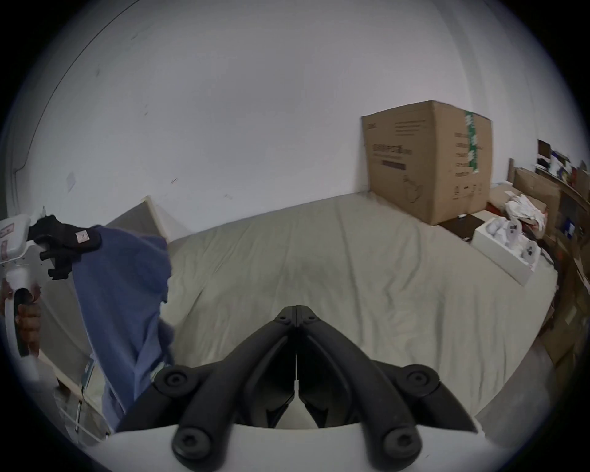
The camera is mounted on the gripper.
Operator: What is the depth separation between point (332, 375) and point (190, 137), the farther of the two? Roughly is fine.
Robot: roughly 78 cm
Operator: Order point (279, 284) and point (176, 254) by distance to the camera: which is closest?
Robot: point (279, 284)
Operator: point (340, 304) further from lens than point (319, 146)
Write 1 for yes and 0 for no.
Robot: 0
